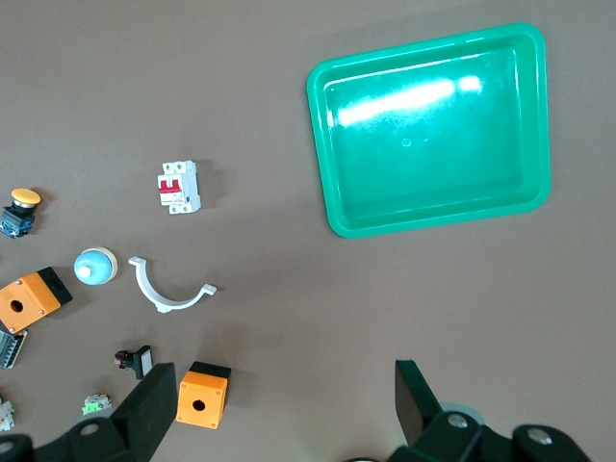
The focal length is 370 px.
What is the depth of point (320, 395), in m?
0.673
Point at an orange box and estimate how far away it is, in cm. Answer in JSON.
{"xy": [202, 399], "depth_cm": 61.3}
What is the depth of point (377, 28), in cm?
53.8
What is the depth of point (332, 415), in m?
0.681
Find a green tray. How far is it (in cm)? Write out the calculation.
Pixel: (430, 129)
Opposite edges: (316, 151), (547, 113)
Span in the image = √((547 − 316)² + (151 − 113)²) = 234 px
Actual span ≈ 33.6 cm
Distance from the camera = focal length × actual span ÷ span in the image = 370 × 33.6 ÷ 234 = 53.1 cm
